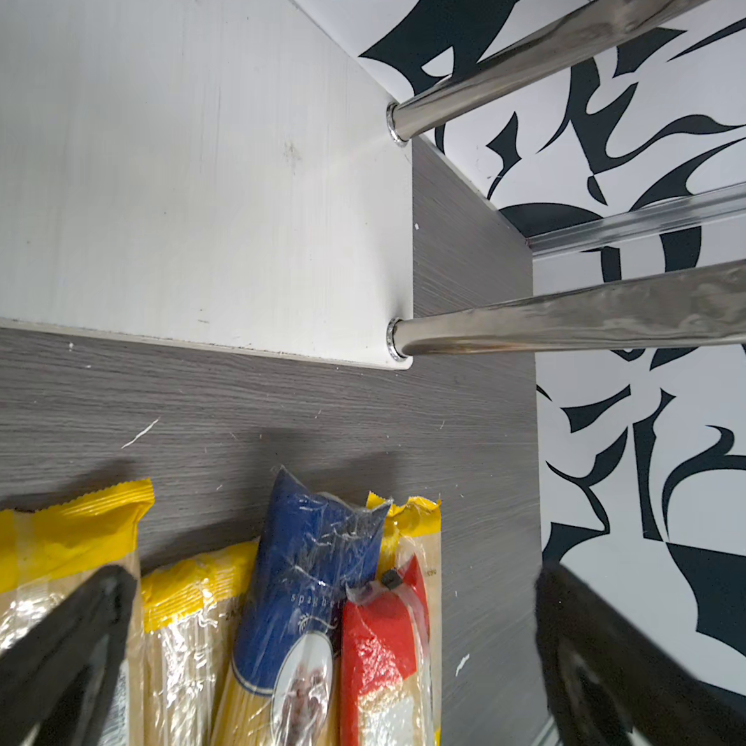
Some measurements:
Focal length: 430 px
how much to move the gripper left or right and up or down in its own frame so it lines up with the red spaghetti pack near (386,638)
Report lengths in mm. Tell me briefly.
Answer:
Shift 35 millimeters to the right and 160 millimeters down.
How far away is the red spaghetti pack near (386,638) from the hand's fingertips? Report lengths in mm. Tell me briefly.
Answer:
About 185 millimeters straight-line.
